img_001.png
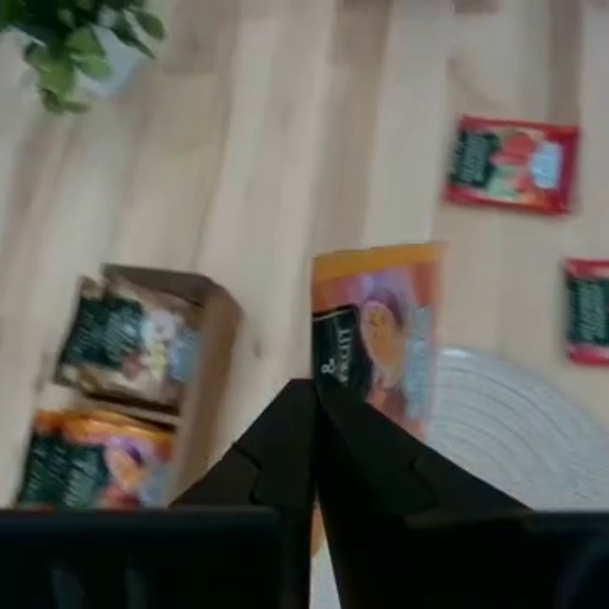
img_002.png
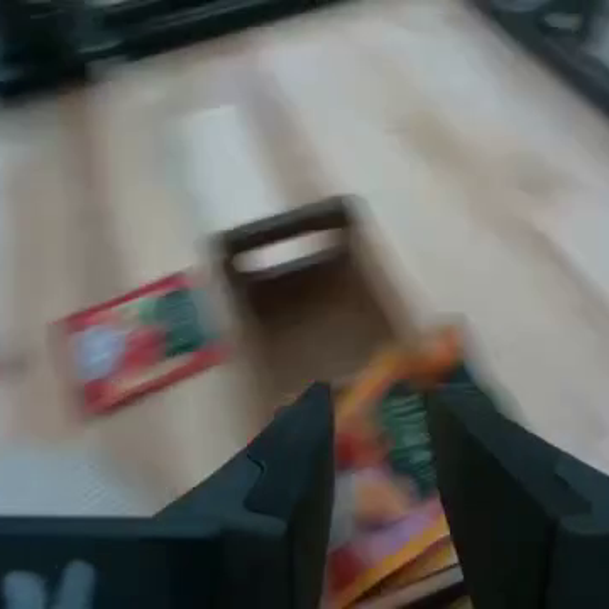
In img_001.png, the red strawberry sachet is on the right.
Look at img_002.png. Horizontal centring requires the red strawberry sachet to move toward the right.
